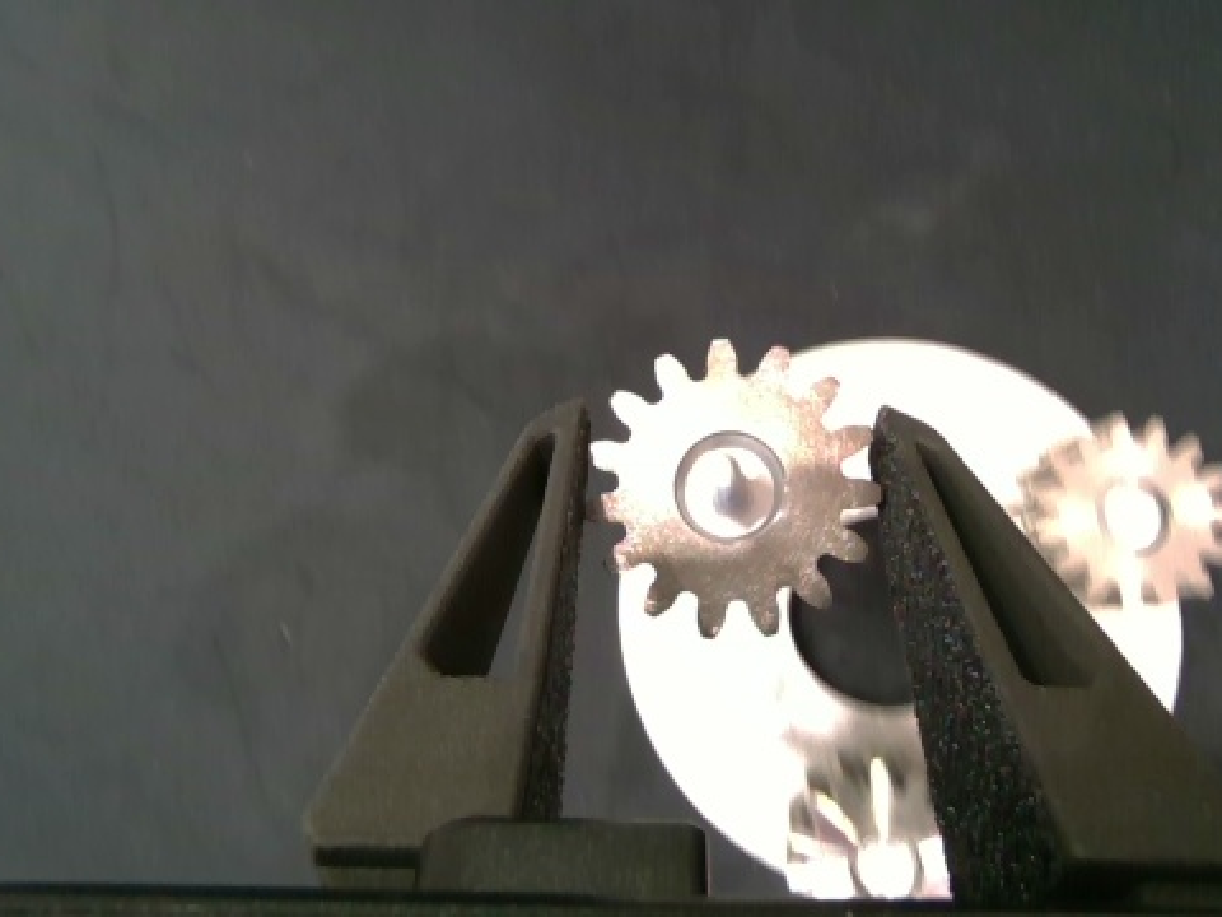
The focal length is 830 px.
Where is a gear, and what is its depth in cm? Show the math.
Location: (729, 497)
Edge pixels: (710, 347), (770, 633)
Apparent size = √((770 − 710)² + (633 − 347)²) = 292 px
Real size ≈ 4.0 cm
Distance from the camera = focal length × real size / apparent size = 830 × 4.0 / 292 = 11.4 cm
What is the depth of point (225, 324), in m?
0.247
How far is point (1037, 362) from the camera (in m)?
0.215
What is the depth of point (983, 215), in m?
0.223
